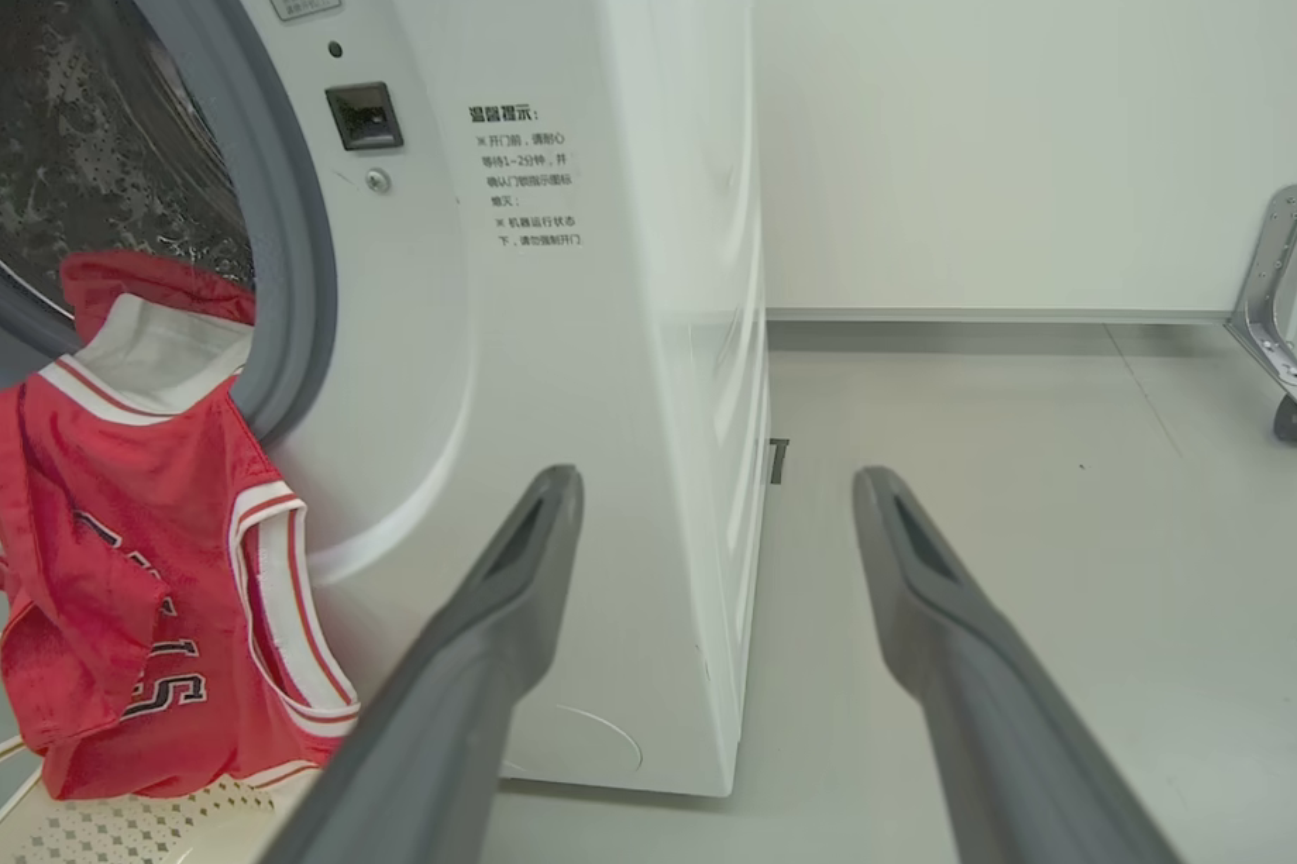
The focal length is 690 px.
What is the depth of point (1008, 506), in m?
0.70
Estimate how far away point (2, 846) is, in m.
0.39
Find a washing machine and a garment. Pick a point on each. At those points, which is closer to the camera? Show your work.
Washing machine: pixel (386, 112), depth ≈ 22.9 cm
Garment: pixel (174, 680), depth ≈ 40.8 cm
Comparison: 22.9 < 40.8
Answer: washing machine
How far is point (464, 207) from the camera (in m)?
0.23
